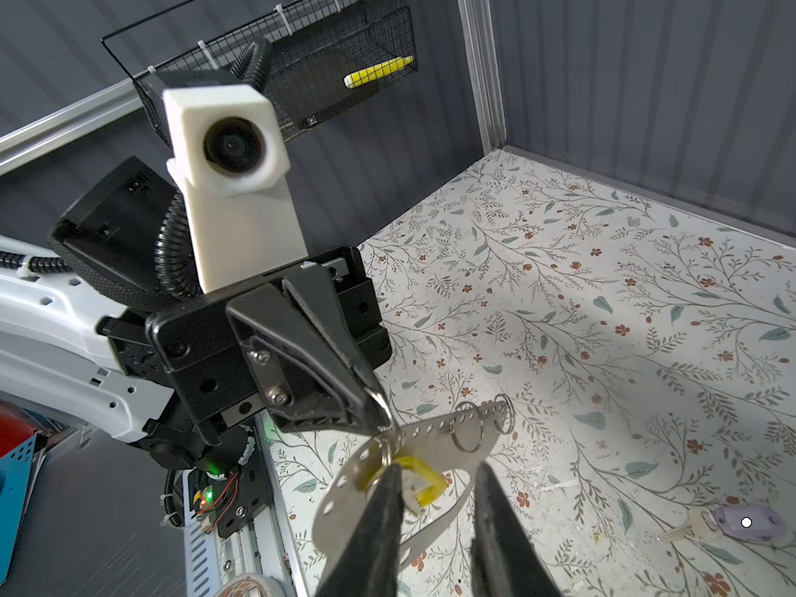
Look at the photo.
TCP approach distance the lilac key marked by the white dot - 119 mm.
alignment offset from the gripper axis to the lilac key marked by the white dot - 267 mm to the right and 211 mm down.
